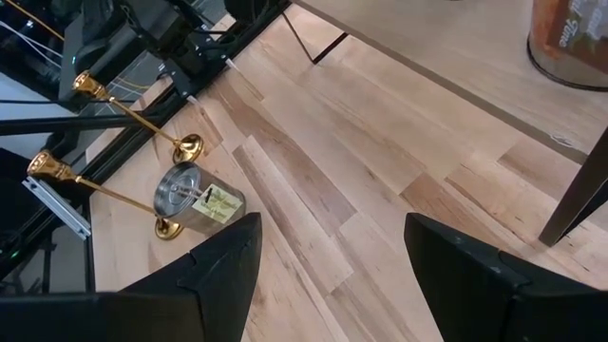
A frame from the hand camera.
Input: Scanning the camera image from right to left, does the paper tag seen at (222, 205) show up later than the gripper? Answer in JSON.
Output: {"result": "yes"}
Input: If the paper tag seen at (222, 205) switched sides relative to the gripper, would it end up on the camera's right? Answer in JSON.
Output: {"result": "yes"}
